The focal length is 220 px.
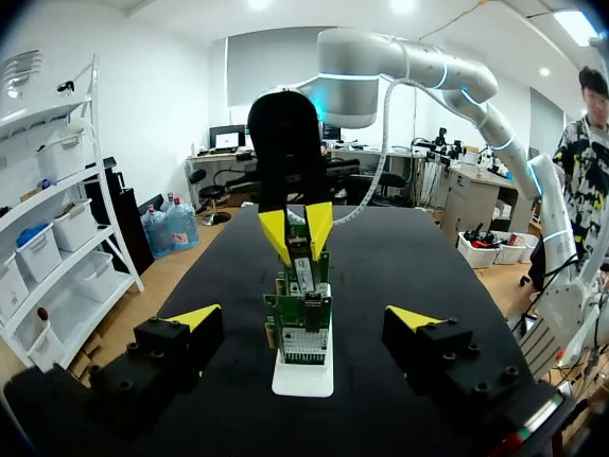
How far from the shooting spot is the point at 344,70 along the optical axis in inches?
9.96

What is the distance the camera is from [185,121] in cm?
232.5

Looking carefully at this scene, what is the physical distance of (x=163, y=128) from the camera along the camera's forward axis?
1.980m

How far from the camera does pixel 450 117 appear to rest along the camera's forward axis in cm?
242.3

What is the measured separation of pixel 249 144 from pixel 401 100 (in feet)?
7.289

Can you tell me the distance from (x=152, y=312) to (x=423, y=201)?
10.332ft

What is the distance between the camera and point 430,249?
0.527 meters

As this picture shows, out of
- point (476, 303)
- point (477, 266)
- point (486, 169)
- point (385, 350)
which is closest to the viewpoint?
point (385, 350)

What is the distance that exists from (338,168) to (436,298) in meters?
0.338

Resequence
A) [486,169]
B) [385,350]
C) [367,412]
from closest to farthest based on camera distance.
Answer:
1. [367,412]
2. [385,350]
3. [486,169]

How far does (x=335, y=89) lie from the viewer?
0.280 m

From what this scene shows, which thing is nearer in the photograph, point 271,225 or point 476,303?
point 271,225

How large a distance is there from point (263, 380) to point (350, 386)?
11.7 centimetres

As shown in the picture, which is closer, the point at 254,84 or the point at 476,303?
the point at 476,303

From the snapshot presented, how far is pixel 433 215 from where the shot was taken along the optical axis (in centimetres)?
248.6

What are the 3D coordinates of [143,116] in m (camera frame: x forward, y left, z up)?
(1.630, 1.645, 1.153)

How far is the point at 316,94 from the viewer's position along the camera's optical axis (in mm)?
302

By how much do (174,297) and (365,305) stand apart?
37.5 centimetres

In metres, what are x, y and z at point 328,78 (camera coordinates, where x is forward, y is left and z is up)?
(0.274, -0.036, 0.220)

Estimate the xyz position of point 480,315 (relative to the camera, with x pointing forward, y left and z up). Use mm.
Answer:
(308, -340, -169)

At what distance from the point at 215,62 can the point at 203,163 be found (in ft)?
5.402

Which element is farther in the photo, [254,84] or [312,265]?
[254,84]

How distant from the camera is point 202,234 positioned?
216.9cm
